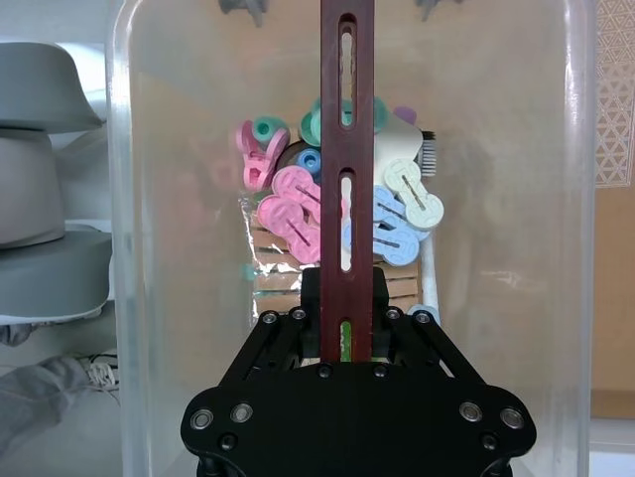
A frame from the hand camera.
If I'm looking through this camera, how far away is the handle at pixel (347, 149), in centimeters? 13.8 centimeters
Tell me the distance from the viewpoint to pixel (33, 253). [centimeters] 40.0 centimeters
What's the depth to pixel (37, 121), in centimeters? 41.6 centimeters
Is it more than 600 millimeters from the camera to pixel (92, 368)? yes
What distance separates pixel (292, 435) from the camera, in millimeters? 105 millimeters
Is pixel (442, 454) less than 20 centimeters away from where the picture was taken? yes
